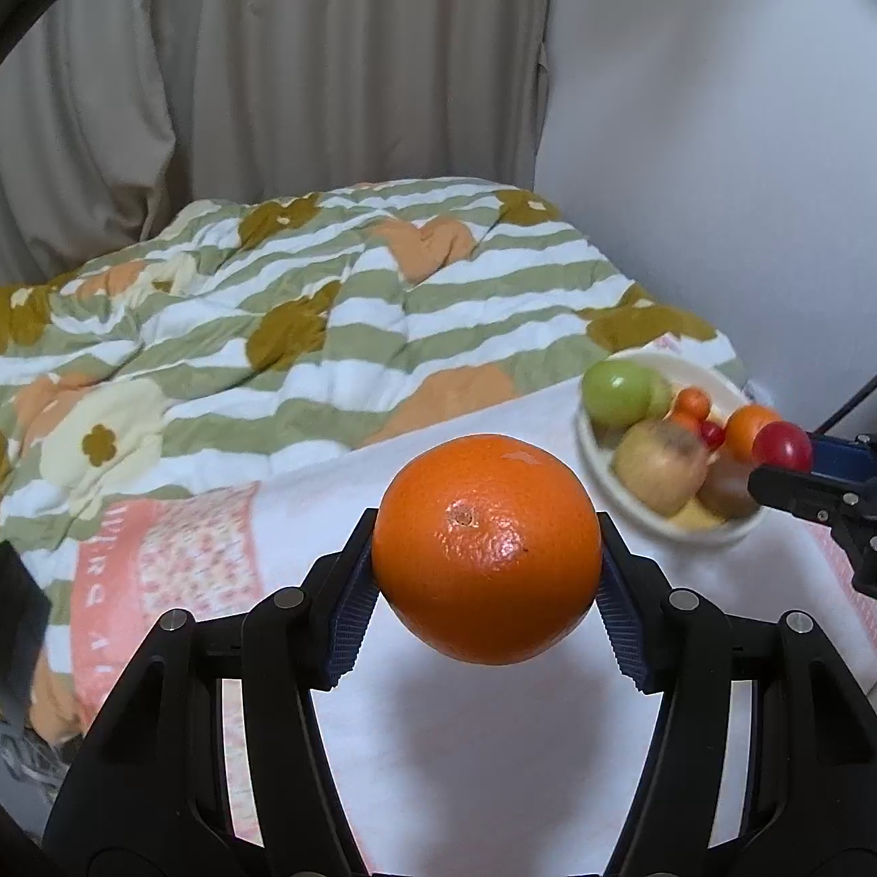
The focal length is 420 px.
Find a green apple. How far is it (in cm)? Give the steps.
Position in the image: (616, 393)
Endpoints: (617, 359), (617, 427)
Size in the image = 427 - 359 = 68 px
Real size ~ 5.1 cm
Distance from the camera = focal length * real size / size in the image = 420 * 5.1 / 68 = 31.5 cm
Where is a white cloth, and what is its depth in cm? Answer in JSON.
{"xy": [491, 741], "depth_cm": 19.8}
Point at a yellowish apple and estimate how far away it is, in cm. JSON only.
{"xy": [660, 465], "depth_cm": 26.5}
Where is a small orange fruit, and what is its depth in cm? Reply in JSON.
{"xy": [747, 423], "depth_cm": 30.8}
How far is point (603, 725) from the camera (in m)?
0.21
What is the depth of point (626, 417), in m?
0.30
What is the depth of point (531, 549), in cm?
8.0
